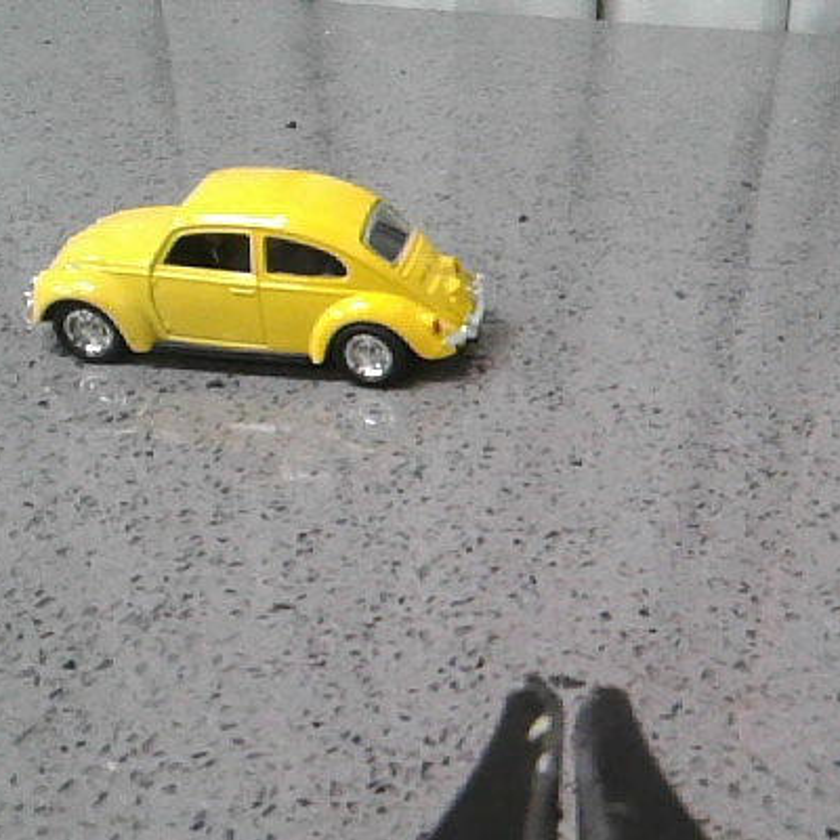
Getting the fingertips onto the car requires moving 7.3 centimeters left, 3.0 centimeters up and 15.2 centimeters forward.
